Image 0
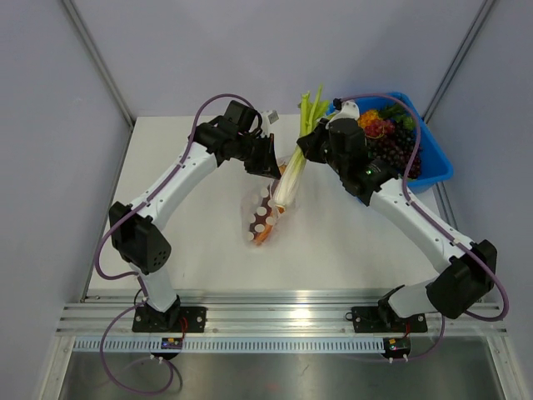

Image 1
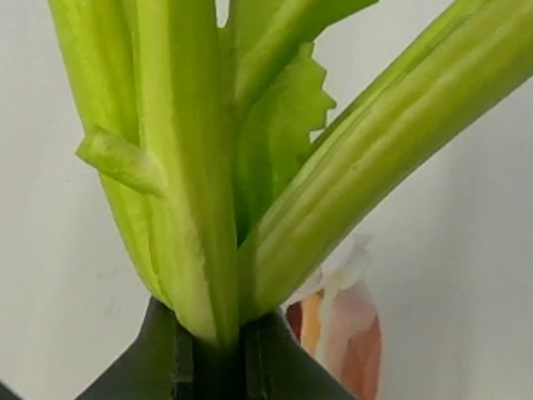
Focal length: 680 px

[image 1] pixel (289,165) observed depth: 116 millimetres
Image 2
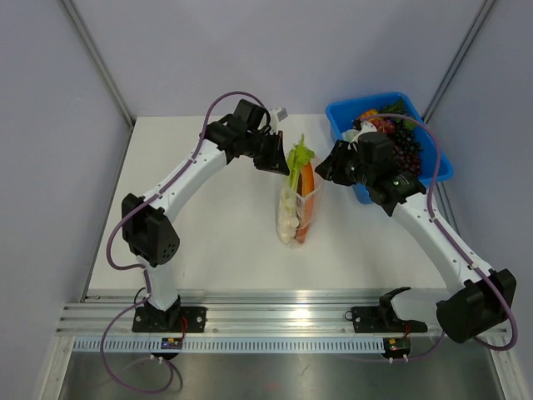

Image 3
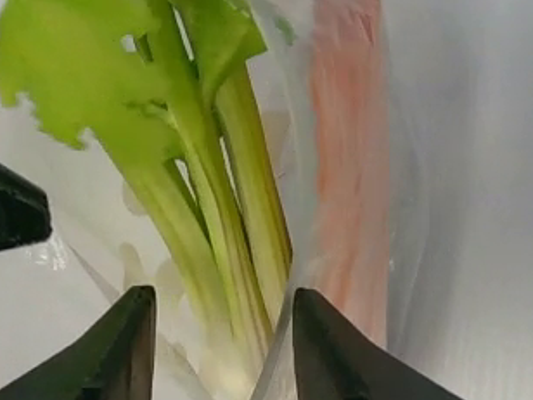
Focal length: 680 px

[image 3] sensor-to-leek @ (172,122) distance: 176 millimetres
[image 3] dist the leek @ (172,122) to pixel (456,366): 244 millimetres
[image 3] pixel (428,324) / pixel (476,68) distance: 138 millimetres
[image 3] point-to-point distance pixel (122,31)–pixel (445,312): 257 millimetres
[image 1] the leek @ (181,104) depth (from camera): 98 millimetres
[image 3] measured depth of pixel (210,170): 180 millimetres
